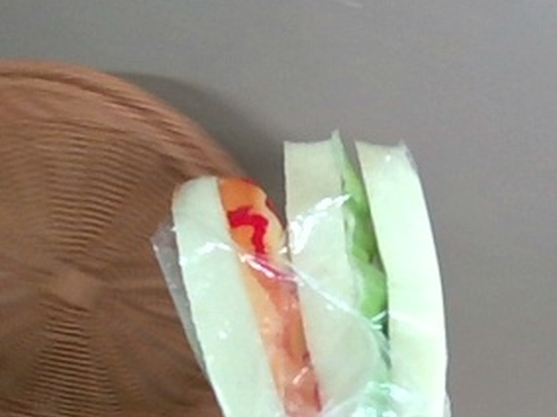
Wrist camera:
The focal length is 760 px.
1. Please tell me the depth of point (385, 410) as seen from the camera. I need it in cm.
13.3 cm or so.
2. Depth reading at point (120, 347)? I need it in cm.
Around 53.9 cm.
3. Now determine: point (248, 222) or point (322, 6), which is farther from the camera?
Point (322, 6), I'd say.
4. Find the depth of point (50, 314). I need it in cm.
It's roughly 54.6 cm from the lens.
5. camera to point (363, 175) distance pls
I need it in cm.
I'd estimate 16.4 cm.
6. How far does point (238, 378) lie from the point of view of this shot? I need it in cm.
Close to 14.1 cm.
